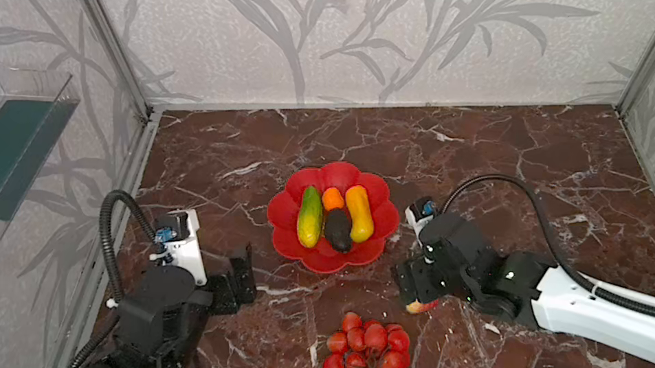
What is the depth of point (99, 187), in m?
1.086
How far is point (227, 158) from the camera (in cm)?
114.2
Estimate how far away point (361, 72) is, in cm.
120.7
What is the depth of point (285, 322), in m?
0.903
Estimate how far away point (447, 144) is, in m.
1.169
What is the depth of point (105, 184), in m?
1.122
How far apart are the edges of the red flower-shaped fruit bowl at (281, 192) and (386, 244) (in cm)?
23.7
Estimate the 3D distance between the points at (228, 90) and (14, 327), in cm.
64.9
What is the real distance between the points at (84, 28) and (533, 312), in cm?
99.2
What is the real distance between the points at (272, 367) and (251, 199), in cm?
35.1
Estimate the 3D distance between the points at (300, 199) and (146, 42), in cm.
50.3
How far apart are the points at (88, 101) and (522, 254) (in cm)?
91.3
